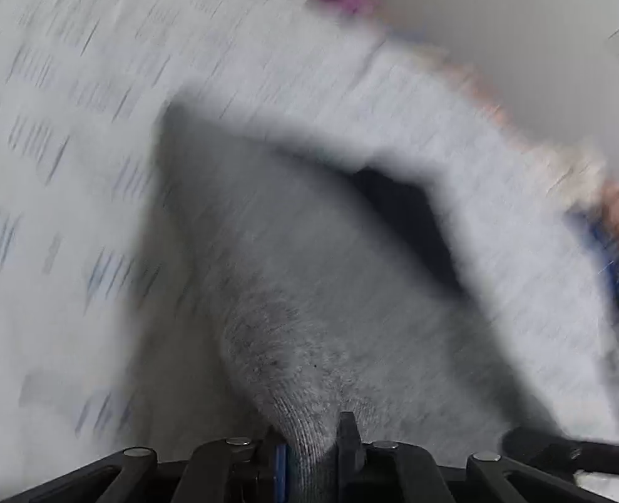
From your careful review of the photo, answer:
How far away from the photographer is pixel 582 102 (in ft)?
5.952

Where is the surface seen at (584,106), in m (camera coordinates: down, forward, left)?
(-0.712, 1.813, -1.257)

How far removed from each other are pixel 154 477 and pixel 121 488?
0.012m

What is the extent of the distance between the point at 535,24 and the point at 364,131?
1874mm

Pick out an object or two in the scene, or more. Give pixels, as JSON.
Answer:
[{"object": "small grey garment", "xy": [298, 295]}]

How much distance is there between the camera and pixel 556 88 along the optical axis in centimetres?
184.2

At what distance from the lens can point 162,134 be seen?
25.9 cm

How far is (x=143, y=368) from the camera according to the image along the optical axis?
0.166 m

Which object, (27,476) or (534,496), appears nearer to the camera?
(534,496)

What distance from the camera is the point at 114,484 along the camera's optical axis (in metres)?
0.075

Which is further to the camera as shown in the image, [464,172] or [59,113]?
[464,172]

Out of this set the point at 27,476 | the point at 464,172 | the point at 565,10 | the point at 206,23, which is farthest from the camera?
the point at 565,10

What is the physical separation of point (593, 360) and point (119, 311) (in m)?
0.602

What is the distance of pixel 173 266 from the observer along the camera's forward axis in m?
0.206

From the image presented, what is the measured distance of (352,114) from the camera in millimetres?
471

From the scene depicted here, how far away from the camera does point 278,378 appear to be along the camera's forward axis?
0.142 m

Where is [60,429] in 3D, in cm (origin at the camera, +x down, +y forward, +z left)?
(5.7, 13.2, 8.4)

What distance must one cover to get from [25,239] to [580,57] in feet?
7.416
